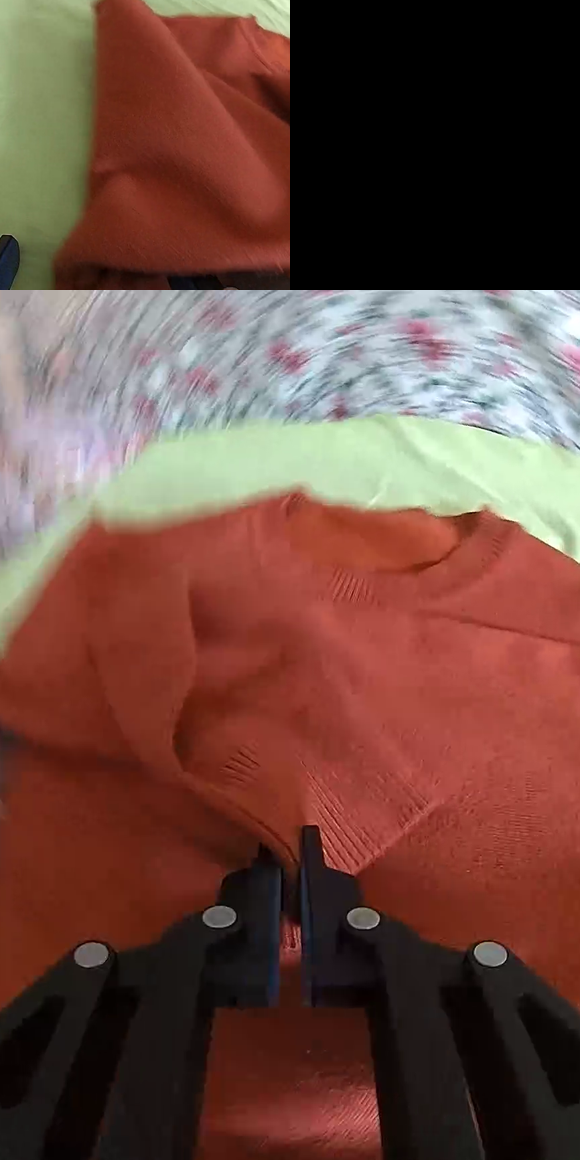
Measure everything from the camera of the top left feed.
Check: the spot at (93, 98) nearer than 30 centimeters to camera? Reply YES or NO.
YES

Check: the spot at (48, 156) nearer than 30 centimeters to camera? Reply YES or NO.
YES

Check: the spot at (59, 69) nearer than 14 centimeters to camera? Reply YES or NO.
NO

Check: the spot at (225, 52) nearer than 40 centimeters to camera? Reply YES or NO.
YES

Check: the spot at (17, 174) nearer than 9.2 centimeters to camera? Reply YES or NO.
NO

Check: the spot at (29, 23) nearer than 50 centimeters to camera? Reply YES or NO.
YES

